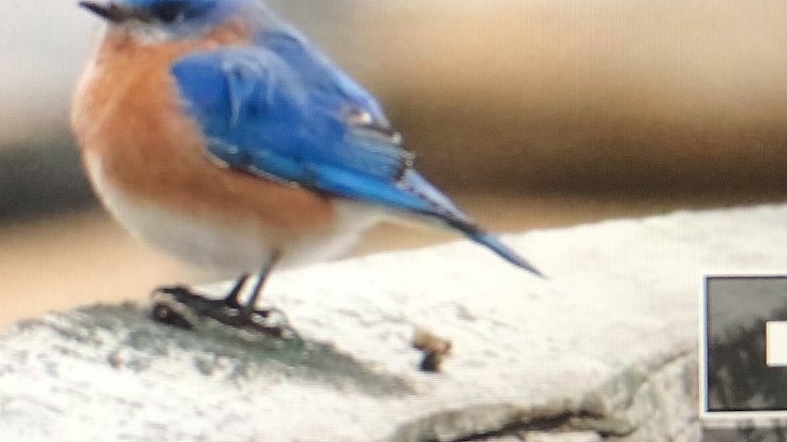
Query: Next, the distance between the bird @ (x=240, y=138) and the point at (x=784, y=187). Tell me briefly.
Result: Around 6.5 inches, point to point.
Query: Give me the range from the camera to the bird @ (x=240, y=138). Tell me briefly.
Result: Close to 24.5 inches.
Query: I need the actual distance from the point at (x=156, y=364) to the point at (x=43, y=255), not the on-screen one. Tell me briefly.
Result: Around 1.7 inches, point to point.
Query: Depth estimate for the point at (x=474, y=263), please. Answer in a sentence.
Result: It's roughly 26.3 inches from the lens.
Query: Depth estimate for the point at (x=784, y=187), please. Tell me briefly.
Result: Approximately 26.2 inches.
